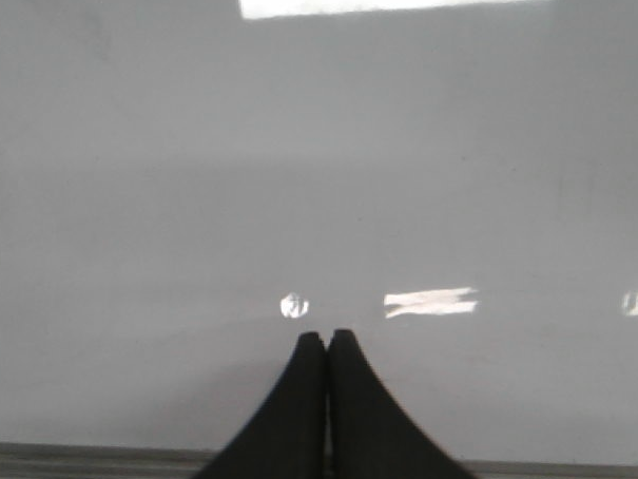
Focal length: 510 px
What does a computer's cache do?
It keeps recently or often used data close at hand so it can be read faster.
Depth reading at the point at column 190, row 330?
14.7 centimeters.
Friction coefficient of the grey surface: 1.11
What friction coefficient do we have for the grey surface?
It's 1.11.
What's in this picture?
A plain pale grey surface with a few bright reflections on it, and a dark, pointed two-part gripper reaching in from the bottom.
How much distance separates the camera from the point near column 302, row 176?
14.6 centimeters.
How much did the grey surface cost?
The photo can't tell me what it cost.
